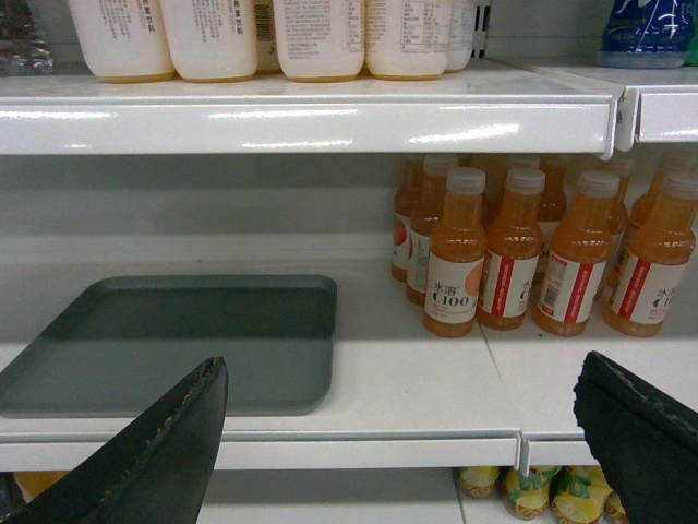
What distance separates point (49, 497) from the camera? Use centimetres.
roughly 6.2 centimetres

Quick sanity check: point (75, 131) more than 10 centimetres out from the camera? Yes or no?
yes

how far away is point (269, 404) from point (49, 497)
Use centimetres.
roughly 37.2 centimetres

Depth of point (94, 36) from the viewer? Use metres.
roughly 0.306 metres

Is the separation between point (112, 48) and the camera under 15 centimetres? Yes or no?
no

